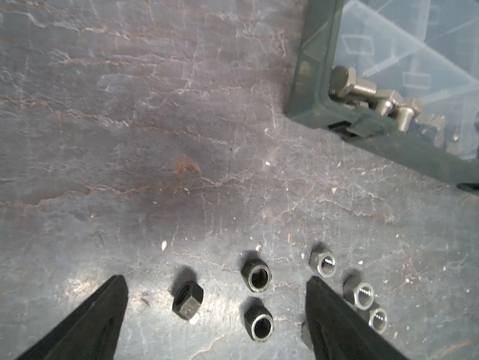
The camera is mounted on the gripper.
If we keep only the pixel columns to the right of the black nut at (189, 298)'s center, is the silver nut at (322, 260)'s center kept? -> Yes
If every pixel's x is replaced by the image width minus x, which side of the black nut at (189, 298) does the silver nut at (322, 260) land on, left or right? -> Left
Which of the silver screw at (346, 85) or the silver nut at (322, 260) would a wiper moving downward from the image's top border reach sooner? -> The silver screw
